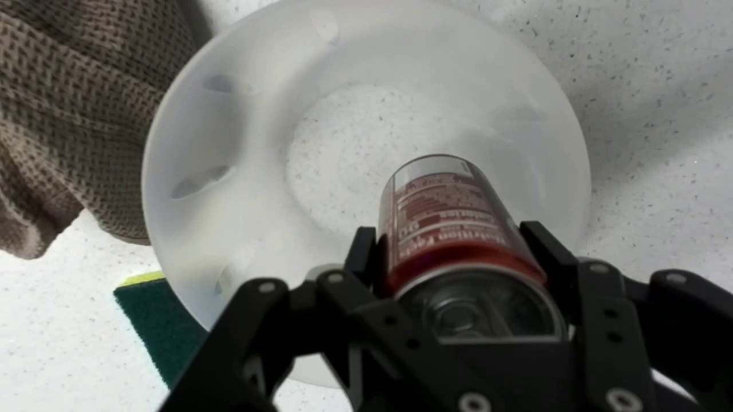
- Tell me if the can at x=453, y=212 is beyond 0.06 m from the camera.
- Yes
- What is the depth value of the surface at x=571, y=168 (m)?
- About 0.187 m
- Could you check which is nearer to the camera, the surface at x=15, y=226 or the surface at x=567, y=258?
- The surface at x=567, y=258
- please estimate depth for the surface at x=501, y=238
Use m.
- About 0.124 m
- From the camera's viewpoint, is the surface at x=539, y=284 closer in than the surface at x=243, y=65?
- Yes
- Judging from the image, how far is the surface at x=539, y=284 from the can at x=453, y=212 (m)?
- About 0.033 m
